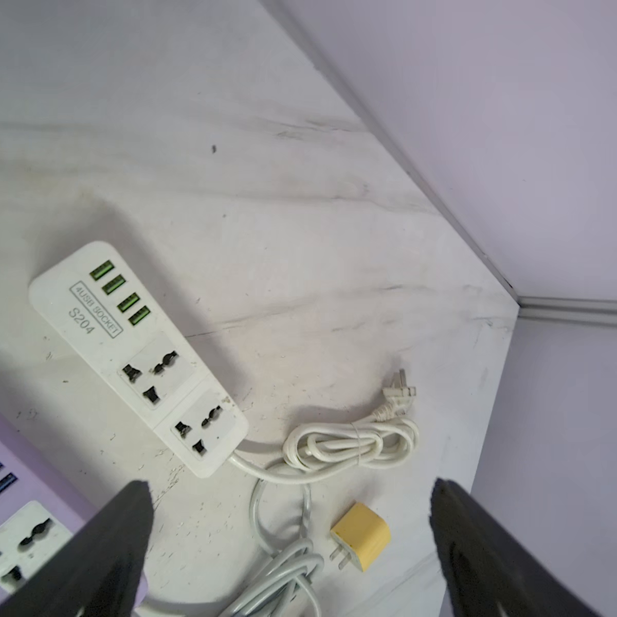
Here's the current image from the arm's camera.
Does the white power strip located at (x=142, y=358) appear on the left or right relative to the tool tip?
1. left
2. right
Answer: 1.
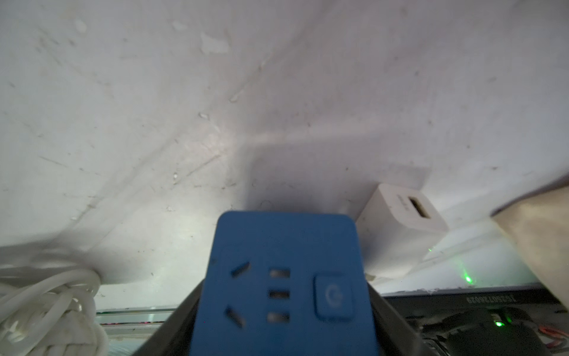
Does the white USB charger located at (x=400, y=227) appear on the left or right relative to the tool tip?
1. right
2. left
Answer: 1.
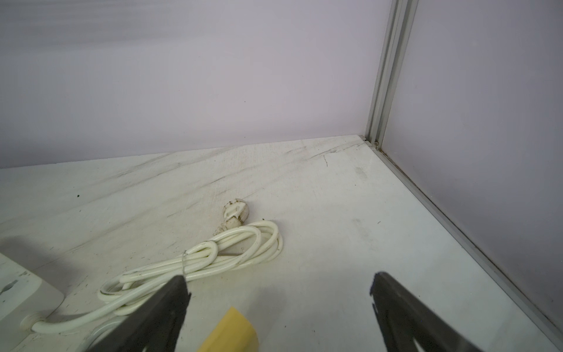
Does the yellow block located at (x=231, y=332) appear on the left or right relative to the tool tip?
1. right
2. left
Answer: 2.
